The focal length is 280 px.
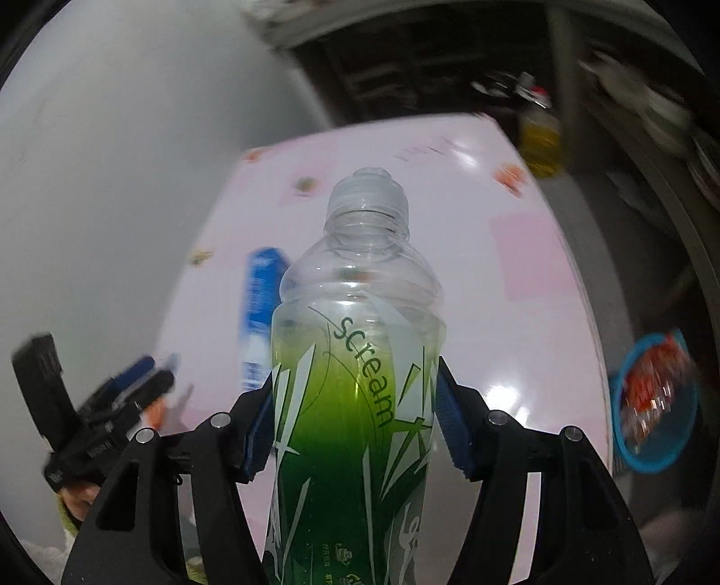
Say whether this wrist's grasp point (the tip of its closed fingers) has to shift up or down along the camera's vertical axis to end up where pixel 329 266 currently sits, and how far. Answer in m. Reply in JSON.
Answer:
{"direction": "up", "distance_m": 0.047}

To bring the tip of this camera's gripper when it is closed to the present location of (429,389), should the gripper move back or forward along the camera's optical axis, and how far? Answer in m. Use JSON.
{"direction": "back", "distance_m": 0.042}

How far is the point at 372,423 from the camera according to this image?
0.073 metres

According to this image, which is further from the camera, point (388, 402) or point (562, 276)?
point (562, 276)

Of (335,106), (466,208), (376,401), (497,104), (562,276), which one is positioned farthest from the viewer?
(335,106)

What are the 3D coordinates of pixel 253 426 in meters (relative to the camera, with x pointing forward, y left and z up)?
(0.075, 0.032, -0.040)

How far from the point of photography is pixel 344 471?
66mm

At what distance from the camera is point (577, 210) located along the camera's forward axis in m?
0.690

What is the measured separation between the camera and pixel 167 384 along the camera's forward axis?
16.6cm

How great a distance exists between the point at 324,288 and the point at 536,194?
281 mm

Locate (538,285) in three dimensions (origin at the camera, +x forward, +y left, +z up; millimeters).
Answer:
(200, -155, 9)

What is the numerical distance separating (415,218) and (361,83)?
4.707 feet

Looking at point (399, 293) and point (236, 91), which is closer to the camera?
point (399, 293)

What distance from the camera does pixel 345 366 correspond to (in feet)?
0.251

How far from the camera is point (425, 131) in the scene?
37.2cm

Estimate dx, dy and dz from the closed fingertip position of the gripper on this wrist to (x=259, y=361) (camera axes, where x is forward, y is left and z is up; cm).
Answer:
(8.7, 8.2, -1.7)

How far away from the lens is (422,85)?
3.456 feet

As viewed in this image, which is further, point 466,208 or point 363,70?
point 363,70

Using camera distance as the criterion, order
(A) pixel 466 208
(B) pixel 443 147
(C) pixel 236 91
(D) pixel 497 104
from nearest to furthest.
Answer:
(A) pixel 466 208, (B) pixel 443 147, (C) pixel 236 91, (D) pixel 497 104

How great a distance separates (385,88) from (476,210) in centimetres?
142.2

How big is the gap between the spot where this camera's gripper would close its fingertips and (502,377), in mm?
121

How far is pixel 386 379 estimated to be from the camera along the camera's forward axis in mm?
78

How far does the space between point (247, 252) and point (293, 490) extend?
1.202ft

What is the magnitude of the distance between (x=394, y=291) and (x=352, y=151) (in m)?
0.401

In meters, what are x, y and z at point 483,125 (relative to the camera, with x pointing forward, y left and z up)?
(0.334, -0.195, 0.262)

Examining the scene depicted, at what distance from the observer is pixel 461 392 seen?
9.0 cm

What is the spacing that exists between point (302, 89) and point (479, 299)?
3.767 ft
